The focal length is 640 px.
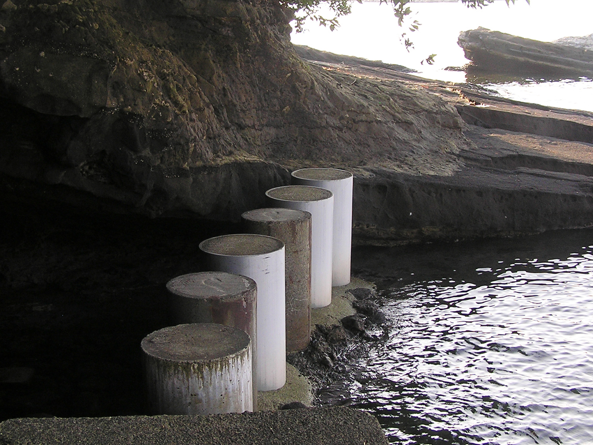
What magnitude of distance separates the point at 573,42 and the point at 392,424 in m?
43.9

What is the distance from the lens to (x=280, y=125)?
994 cm

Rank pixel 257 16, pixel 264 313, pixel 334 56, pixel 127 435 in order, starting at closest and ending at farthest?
1. pixel 127 435
2. pixel 264 313
3. pixel 257 16
4. pixel 334 56

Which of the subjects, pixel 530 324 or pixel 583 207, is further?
pixel 583 207

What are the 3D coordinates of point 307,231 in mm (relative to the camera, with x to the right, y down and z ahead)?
(124, 98, 7158)

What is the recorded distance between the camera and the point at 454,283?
29.4ft

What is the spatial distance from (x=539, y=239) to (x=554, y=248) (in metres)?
0.46

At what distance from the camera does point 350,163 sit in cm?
1034

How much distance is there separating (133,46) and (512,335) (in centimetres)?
546

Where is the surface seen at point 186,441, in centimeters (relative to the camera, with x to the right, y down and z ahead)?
(-65, 129, 389)

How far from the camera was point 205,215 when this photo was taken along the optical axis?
25.6ft

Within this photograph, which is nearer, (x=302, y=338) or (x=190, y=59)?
(x=302, y=338)

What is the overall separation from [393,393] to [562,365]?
1943mm

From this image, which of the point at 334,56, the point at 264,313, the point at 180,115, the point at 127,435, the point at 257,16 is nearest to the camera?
the point at 127,435

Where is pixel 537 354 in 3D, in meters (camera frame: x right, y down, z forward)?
(2.62, 1.44, 6.93)

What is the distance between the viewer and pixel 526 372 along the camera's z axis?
6568 millimetres

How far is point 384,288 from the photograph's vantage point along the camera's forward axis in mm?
8752

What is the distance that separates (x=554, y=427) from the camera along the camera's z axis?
18.5 feet

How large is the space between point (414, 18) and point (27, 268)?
6.45m

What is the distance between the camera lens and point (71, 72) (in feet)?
20.5

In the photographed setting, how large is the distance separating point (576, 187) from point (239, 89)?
6373mm

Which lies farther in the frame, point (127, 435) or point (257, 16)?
point (257, 16)

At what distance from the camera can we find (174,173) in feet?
24.0
